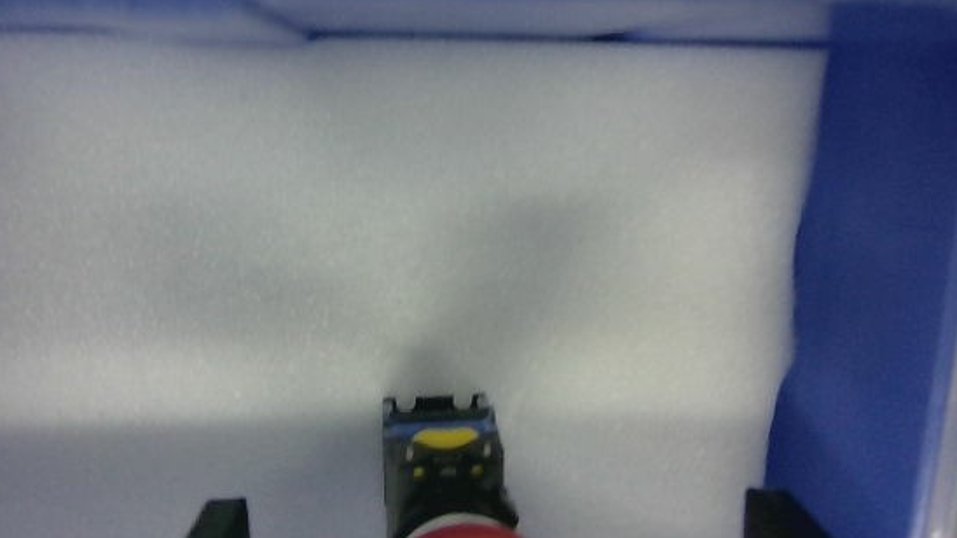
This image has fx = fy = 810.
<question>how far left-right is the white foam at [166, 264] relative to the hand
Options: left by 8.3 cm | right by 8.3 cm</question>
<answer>left by 8.3 cm</answer>
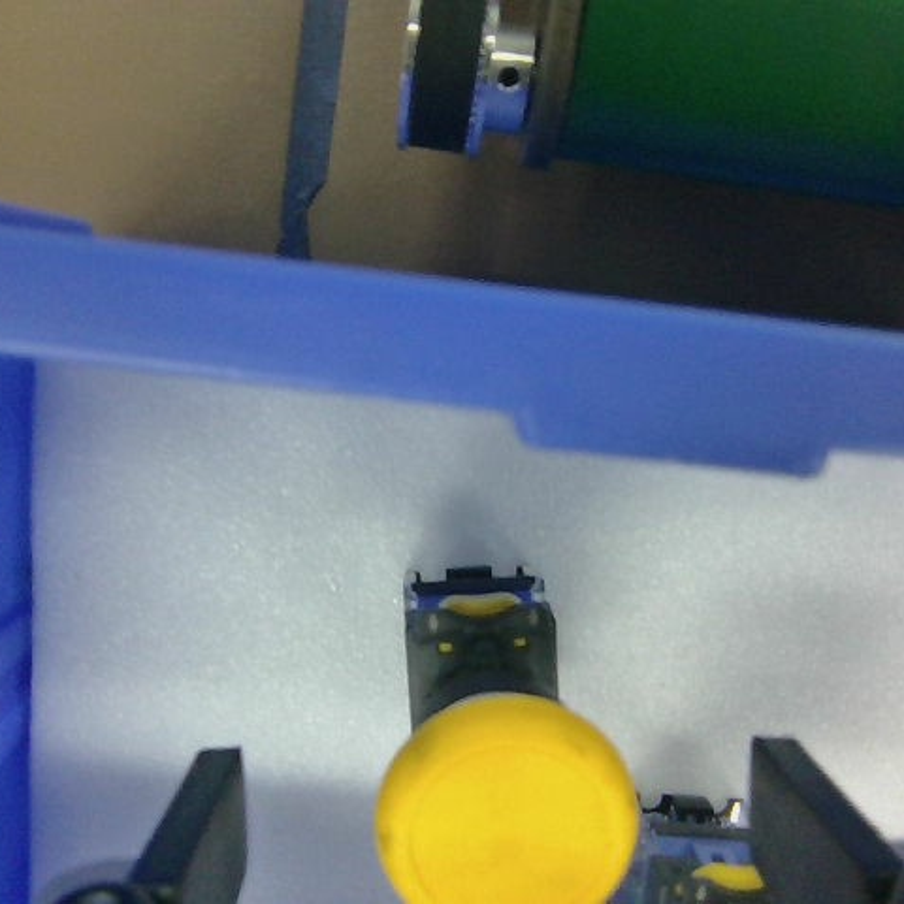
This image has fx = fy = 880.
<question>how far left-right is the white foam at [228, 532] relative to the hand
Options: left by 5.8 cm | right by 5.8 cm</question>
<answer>left by 5.8 cm</answer>
